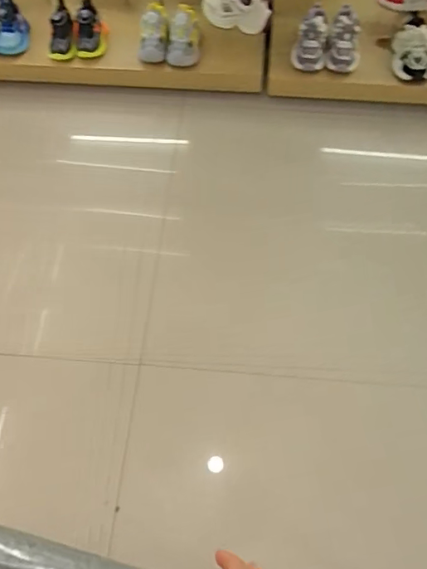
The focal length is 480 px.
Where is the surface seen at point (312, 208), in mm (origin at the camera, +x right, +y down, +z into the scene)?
(451, -344, 2140)

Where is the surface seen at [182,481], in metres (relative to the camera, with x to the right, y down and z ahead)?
(-0.065, 0.423, 1.049)

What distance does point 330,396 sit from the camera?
103.9 centimetres

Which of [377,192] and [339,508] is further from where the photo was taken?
[377,192]

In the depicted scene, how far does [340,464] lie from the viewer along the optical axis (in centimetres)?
101.7

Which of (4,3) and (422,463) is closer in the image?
(422,463)

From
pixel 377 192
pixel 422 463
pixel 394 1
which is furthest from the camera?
pixel 377 192

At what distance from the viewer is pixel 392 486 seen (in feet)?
3.23

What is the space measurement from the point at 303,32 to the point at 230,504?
117.6cm

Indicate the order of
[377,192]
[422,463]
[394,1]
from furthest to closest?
[377,192] > [394,1] > [422,463]

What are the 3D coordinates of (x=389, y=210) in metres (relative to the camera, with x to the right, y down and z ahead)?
(0.762, -0.321, 2.038)

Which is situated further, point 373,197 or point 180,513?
point 373,197

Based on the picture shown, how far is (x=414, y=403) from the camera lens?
1018mm

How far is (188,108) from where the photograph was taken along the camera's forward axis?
1424 mm

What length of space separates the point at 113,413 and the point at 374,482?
1.883ft

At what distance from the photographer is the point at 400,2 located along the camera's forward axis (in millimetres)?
1231

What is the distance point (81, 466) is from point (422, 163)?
1.61 m

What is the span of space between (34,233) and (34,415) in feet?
2.57

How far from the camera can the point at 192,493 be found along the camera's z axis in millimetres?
1040

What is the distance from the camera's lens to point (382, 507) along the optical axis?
3.189ft

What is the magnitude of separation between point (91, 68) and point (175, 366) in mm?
872

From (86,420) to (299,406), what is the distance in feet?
1.54

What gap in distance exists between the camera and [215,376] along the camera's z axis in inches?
42.34
